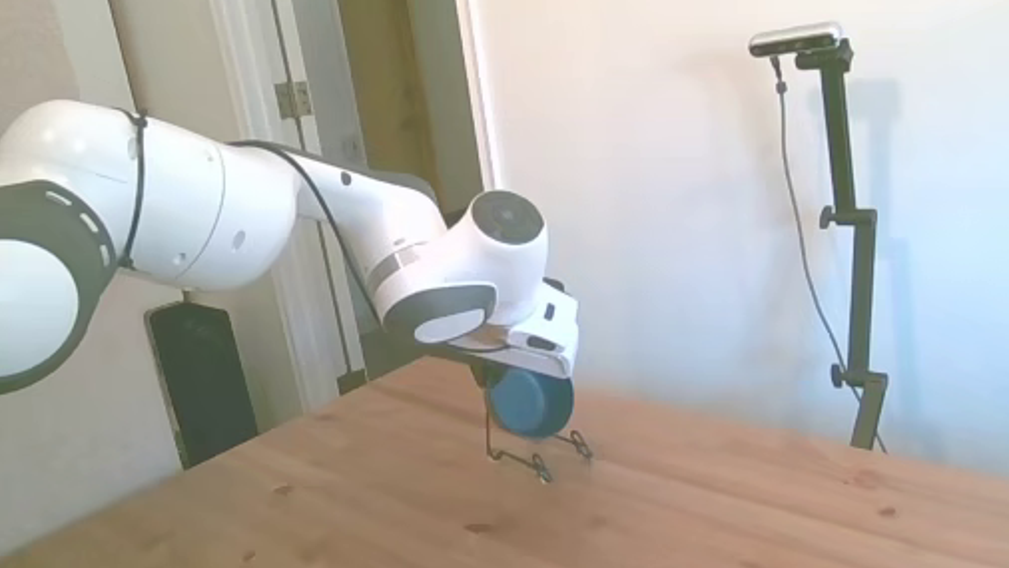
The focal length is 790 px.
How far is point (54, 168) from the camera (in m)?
0.452
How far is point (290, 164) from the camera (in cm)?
63.8
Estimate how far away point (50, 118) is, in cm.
46.2
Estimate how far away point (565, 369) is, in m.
0.893
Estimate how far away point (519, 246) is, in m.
0.719
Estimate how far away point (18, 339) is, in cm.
38.3
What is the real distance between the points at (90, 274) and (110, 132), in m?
0.103
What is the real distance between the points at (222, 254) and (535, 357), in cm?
43.2
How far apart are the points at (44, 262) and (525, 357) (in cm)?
56.6
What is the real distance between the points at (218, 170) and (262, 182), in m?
0.039
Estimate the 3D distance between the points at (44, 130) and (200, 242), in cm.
10.9
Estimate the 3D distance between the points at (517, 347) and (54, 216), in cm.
54.2
